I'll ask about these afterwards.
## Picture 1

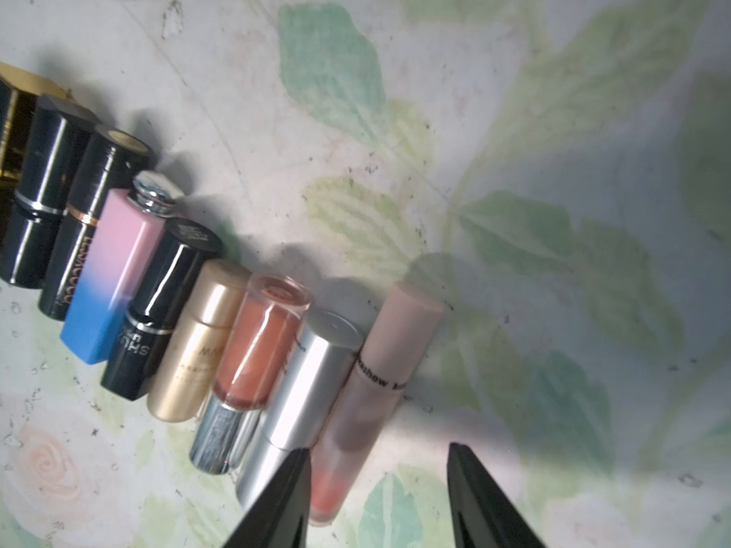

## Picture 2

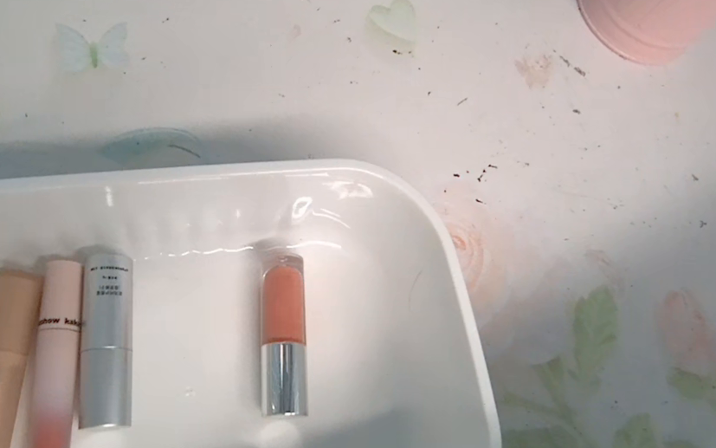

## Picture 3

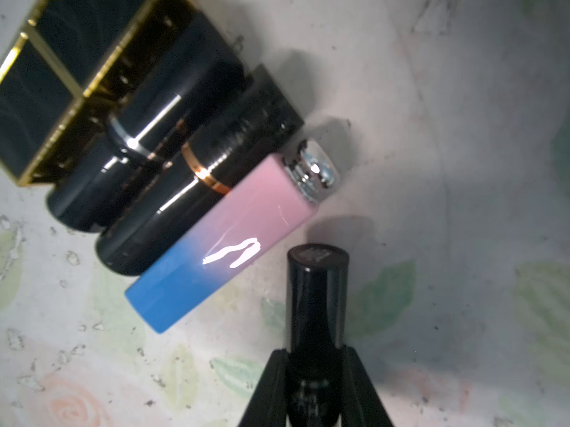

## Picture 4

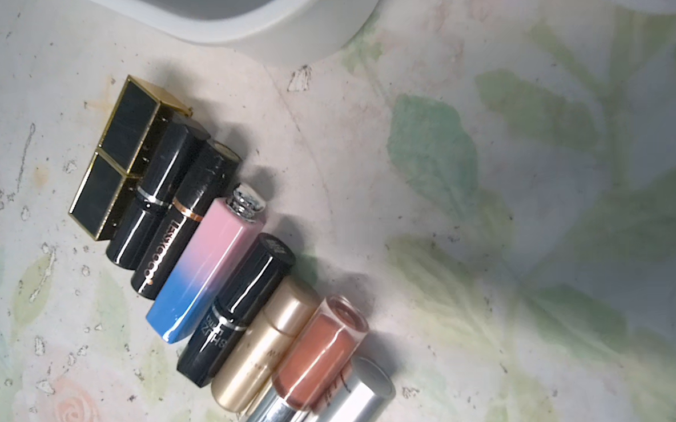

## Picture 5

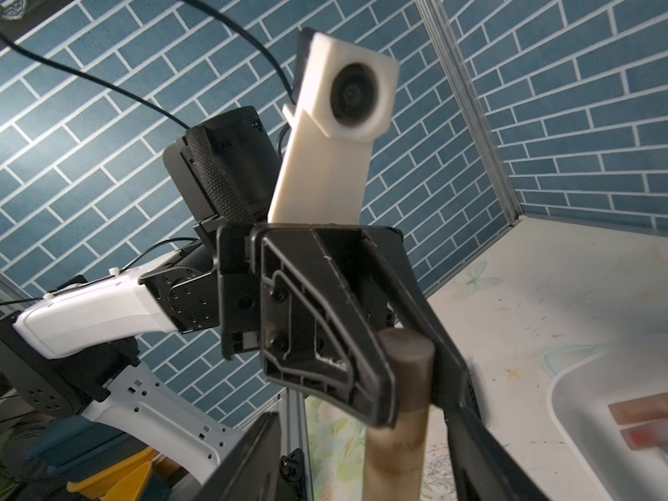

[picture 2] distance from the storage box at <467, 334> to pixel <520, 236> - 12.0 centimeters.
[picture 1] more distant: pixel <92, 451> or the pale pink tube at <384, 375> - Pixel <92, 451>.
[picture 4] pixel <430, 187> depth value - 16.3 centimeters.
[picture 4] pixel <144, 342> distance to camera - 20.1 centimeters.
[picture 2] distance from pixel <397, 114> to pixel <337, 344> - 14.2 centimeters.
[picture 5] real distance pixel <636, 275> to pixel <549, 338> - 16.8 centimeters.
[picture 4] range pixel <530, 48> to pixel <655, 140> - 5.2 centimeters.
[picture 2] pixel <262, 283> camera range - 30.3 centimeters.
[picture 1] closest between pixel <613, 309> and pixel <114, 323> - Pixel <613, 309>.
